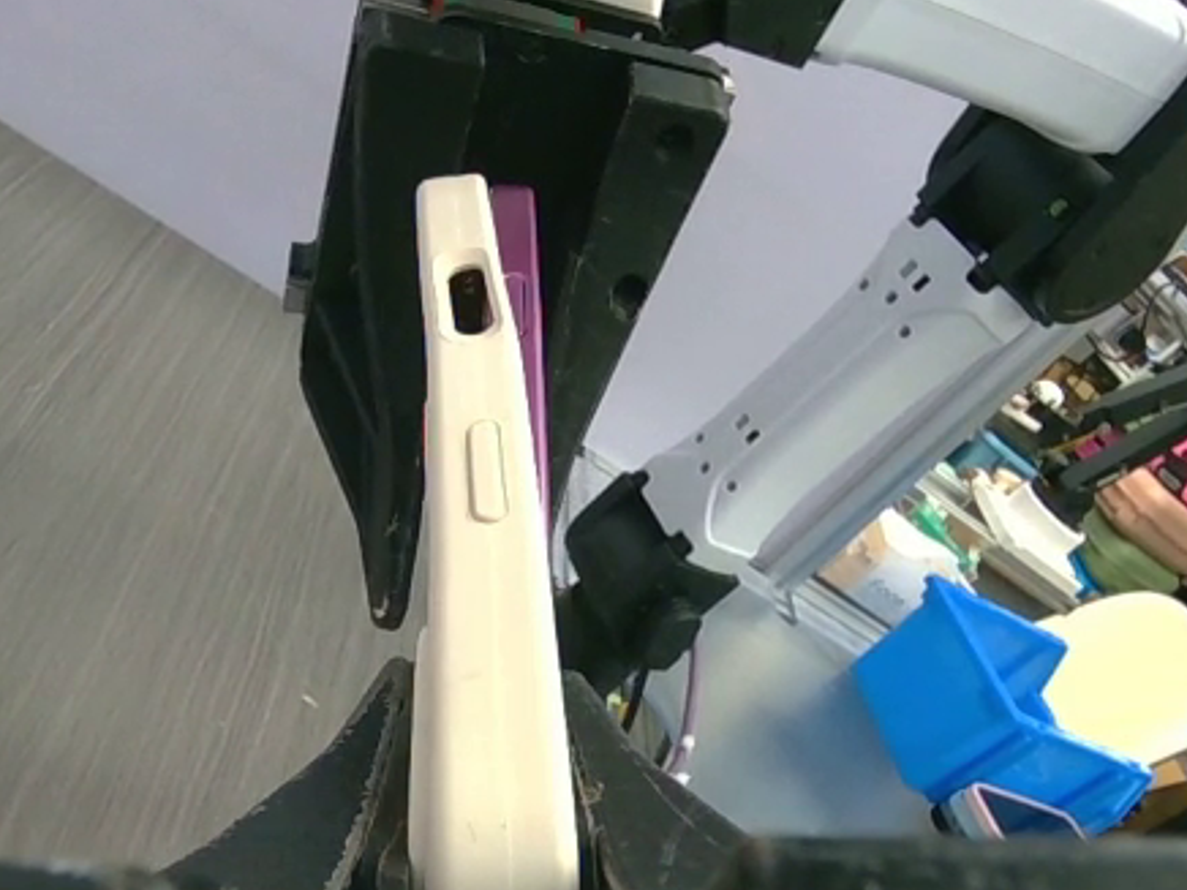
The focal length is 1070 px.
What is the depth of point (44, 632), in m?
0.47
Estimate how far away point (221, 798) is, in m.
0.47
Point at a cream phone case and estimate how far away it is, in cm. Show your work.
Position in the image: (494, 809)
Edge pixels: (418, 684), (556, 672)
Span in the image = sqrt((556 - 418)^2 + (684 - 672)^2) = 139 px
Physical span ≈ 1.2 cm
Depth = focal length * physical span / span in the image = 1070 * 1.2 / 139 = 9.2 cm
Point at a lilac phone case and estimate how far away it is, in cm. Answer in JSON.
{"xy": [513, 202], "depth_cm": 17.5}
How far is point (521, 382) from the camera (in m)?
0.12
